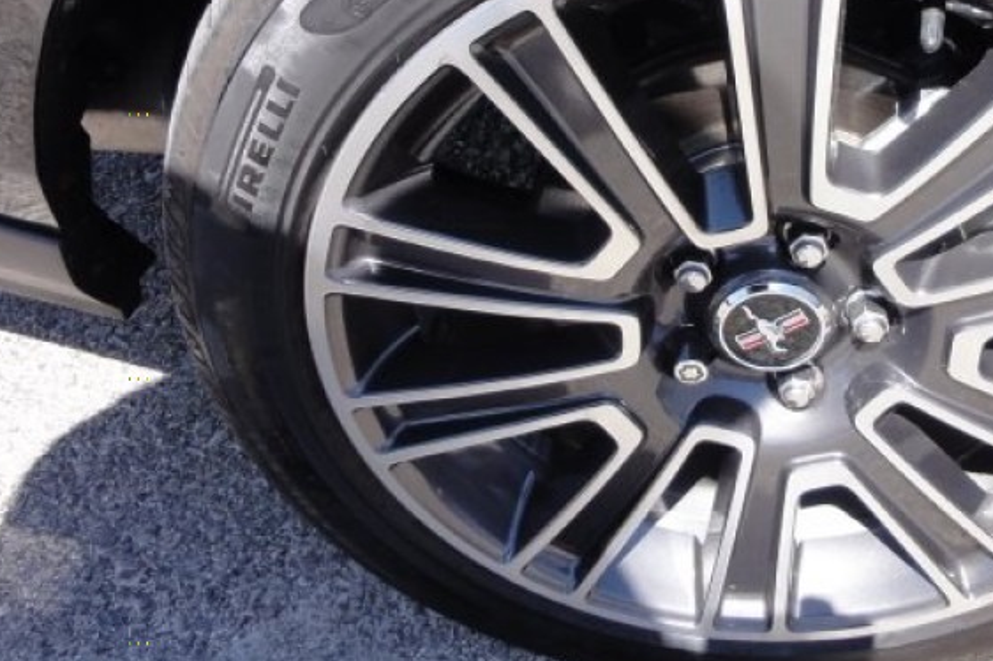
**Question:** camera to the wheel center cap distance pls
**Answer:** 4.2 feet.

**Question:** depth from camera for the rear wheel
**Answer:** 4.0 feet.

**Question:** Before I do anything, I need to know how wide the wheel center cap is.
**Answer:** 0.2 feet.

